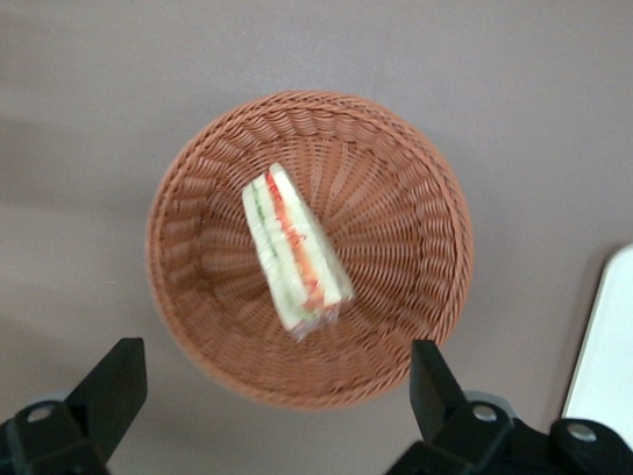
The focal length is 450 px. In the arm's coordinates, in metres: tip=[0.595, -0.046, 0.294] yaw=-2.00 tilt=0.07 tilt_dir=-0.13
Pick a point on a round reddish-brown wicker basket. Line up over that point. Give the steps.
Round reddish-brown wicker basket: pixel (383, 192)
Where the gripper would land: (303, 242)
Gap right in the picture ≈ 0.074 m
Gap up in the picture ≈ 0.031 m
Picture right, in the arm's axes = (cos(yaw), sin(yaw)) = (cos(-2.00), sin(-2.00)) = (-0.416, -0.909)
Picture up, in the arm's axes = (-sin(yaw), cos(yaw)) = (0.909, -0.416)
Move = gap right * picture right + gap up * picture up = 0.074 * (-0.416, -0.909) + 0.031 * (0.909, -0.416) = (-0.003, -0.080) m
Goal = tip + move = (0.595, -0.046) + (-0.003, -0.080) = (0.592, -0.126) m
Length of the move = sqrt((-0.003)^2 + (-0.080)^2) = 0.080 m
Lined up before moving (within 0.02 m)? 0.080 >= 0.02, so no
